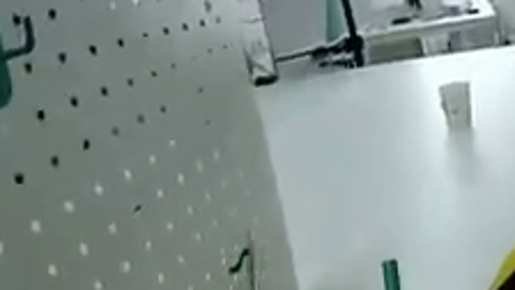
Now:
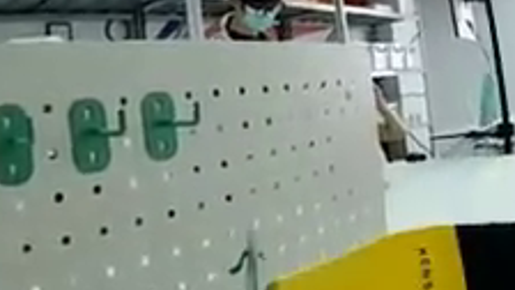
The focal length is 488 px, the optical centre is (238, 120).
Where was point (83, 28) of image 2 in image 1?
out of view
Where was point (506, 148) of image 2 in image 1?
[357, 61]
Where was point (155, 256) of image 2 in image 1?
[7, 237]
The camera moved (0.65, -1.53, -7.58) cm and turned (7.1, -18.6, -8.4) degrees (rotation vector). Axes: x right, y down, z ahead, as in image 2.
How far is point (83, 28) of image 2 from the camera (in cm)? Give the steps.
Same point in image 1: out of view, so can't triangulate
Estimated depth: about 299.4 cm
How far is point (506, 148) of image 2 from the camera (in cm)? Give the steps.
Same point in image 1: (357, 61)
Lens distortion: too large to triangulate
Estimated depth: about 196.7 cm
